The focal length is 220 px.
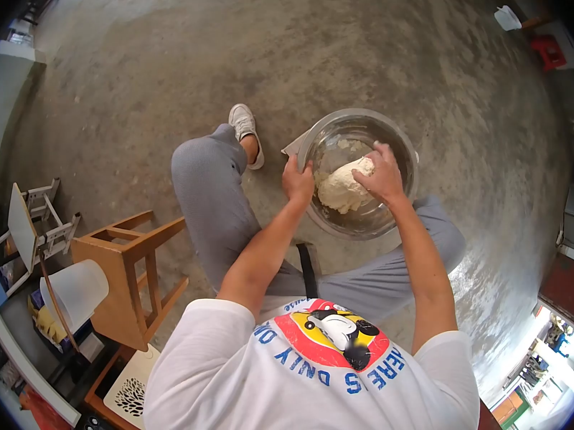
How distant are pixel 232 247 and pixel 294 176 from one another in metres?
0.207

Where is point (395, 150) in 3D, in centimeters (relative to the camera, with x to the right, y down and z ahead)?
(30.4, -18.2, 54.5)

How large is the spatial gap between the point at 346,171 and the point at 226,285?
362mm

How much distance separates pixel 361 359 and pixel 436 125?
0.994 m

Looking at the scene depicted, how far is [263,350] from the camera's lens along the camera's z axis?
20.3cm

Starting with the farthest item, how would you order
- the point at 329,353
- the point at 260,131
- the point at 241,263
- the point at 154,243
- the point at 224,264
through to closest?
the point at 260,131
the point at 154,243
the point at 224,264
the point at 241,263
the point at 329,353

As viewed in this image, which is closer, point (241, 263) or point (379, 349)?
point (379, 349)

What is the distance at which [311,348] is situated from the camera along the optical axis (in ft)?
0.698

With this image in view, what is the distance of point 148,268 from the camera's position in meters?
0.526

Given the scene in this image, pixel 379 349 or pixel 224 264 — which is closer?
pixel 379 349

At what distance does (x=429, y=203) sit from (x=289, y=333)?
21.50 inches

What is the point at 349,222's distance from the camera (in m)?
0.601

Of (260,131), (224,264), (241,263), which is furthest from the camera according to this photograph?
(260,131)

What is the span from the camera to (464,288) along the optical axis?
994 millimetres

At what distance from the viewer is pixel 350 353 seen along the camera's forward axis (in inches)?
8.50

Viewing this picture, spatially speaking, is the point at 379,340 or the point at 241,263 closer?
the point at 379,340

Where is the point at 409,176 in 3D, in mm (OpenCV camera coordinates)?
(338, -107, 534)

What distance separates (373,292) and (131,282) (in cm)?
56.6

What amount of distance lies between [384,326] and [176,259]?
3.416 feet

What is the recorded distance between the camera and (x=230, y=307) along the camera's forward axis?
258 mm

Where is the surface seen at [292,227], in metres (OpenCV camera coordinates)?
(0.012, 0.025, 0.438)

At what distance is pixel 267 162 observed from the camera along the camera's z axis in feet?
2.570

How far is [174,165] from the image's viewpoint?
332 millimetres
